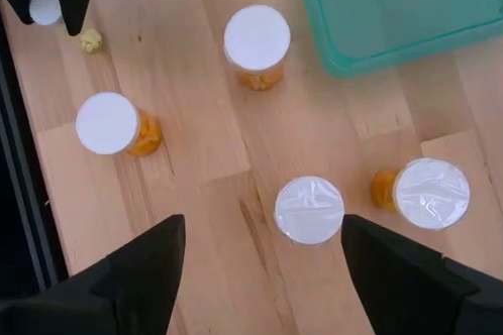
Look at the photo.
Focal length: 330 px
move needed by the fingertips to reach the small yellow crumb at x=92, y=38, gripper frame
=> 146 mm left, 69 mm up, 222 mm forward
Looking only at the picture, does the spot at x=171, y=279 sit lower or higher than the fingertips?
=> lower
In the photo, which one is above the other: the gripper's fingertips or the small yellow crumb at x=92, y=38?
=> the small yellow crumb at x=92, y=38
